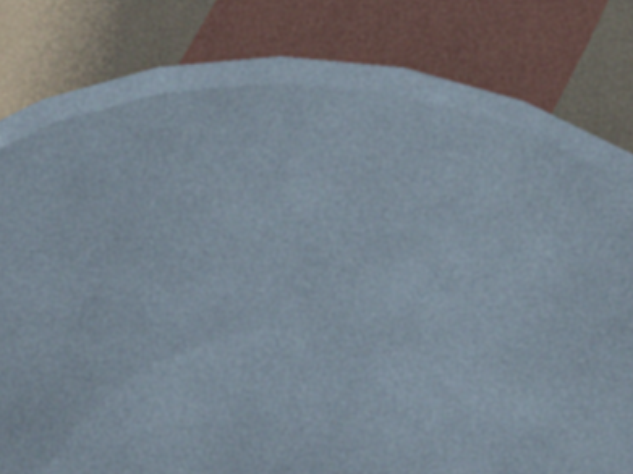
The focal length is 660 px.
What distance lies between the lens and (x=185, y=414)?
0.347 ft

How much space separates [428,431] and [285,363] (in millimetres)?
25

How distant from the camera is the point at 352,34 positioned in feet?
0.339

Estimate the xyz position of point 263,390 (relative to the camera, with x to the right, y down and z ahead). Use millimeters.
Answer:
(-8, 24, 104)

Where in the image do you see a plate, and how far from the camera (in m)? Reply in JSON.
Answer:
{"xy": [337, 385], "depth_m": 0.103}

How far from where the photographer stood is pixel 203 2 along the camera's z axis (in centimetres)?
10.5

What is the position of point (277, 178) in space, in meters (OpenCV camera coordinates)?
(-0.005, -0.008, 0.089)

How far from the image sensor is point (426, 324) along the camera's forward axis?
9.9 cm

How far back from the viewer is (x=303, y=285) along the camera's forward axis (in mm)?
99

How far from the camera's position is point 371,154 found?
8.5 centimetres

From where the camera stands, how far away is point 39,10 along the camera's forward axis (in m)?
0.108

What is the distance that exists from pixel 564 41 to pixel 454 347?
0.050 meters

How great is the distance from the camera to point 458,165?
8.3 centimetres
